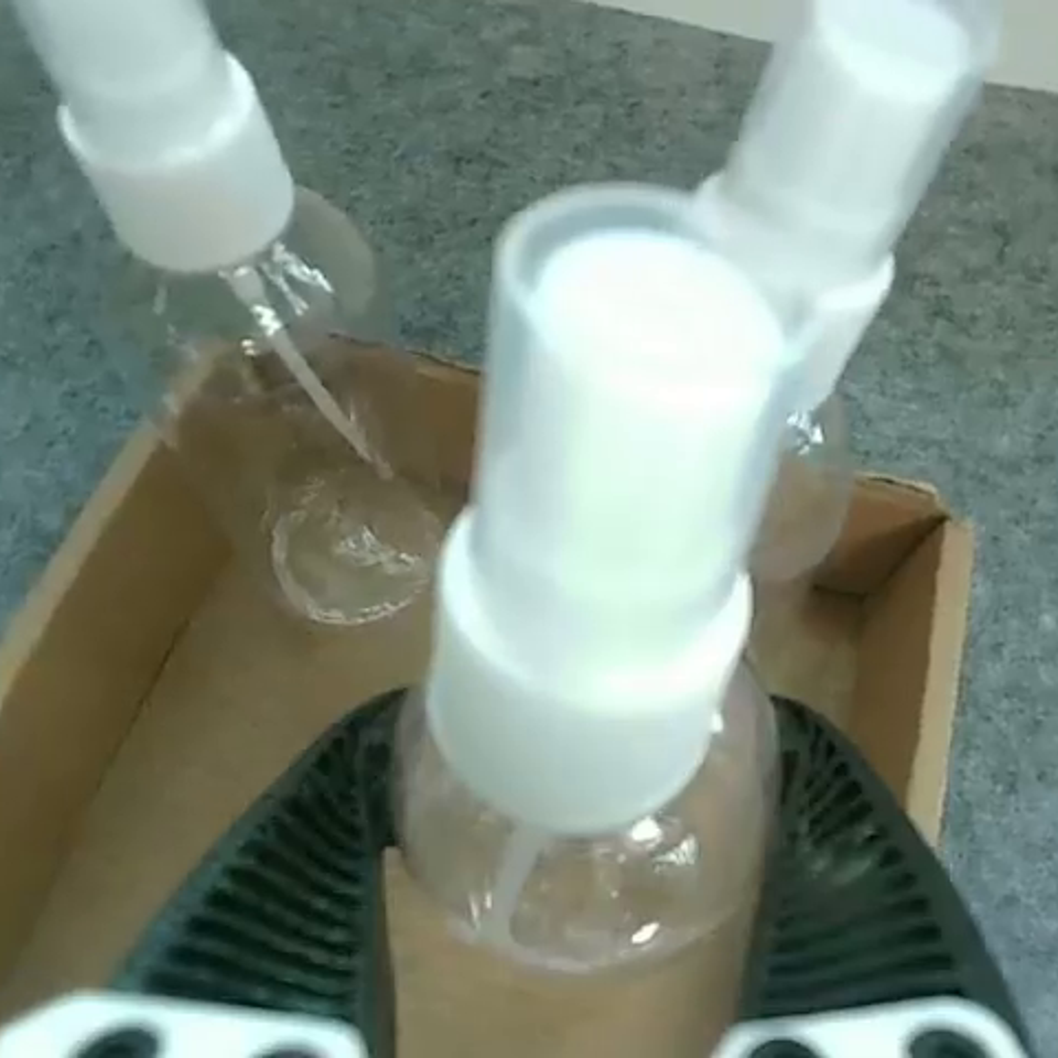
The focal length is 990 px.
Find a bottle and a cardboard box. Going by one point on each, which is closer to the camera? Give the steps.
Bottle: pixel (256, 296), depth ≈ 13.2 cm
Cardboard box: pixel (148, 693), depth ≈ 20.1 cm
Compare the depths: 13.2 < 20.1
Answer: bottle
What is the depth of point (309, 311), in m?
0.14
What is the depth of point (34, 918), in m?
0.18
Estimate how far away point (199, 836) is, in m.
0.19
